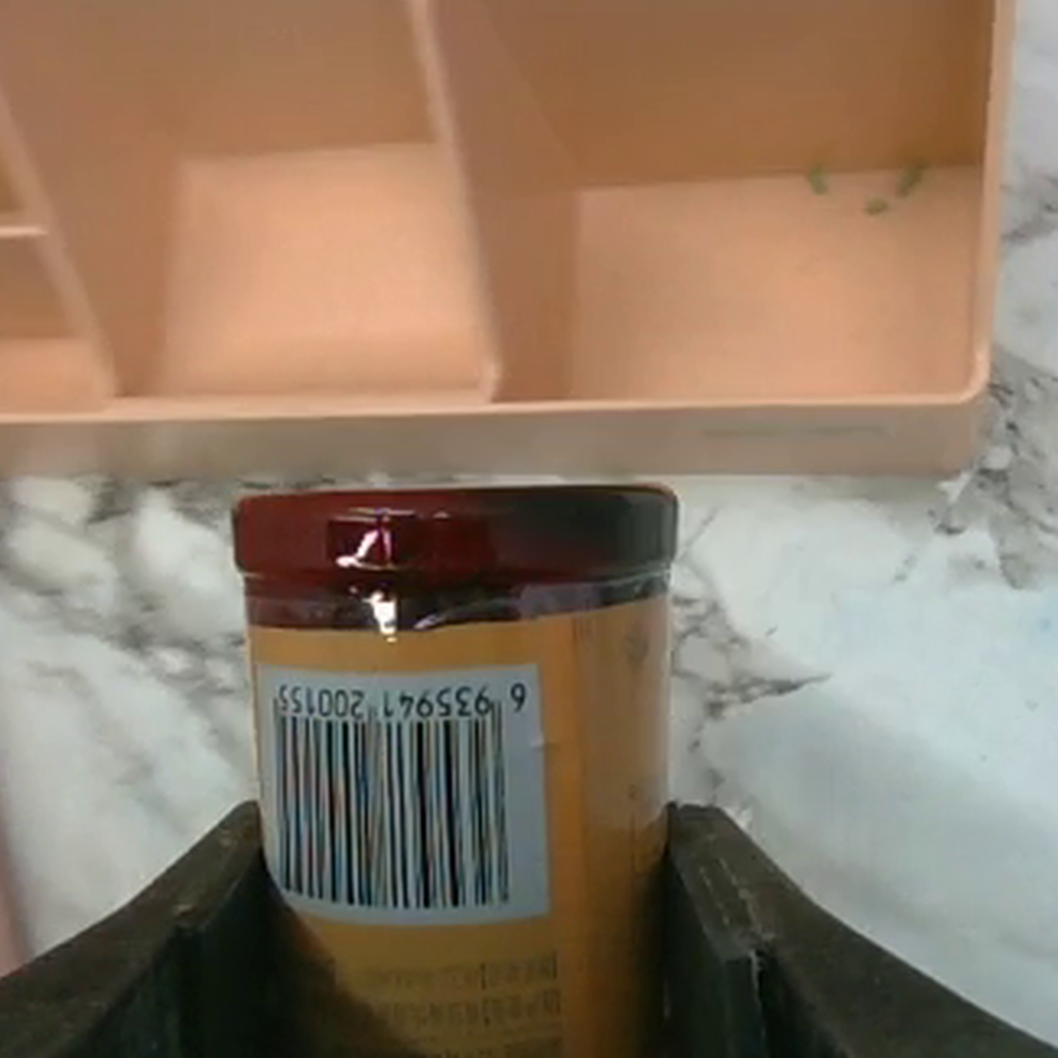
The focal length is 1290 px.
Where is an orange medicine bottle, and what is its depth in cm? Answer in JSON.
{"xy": [454, 646], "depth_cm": 11.0}
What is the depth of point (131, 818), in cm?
28.3
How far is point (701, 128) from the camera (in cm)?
23.9
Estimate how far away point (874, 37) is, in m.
0.207
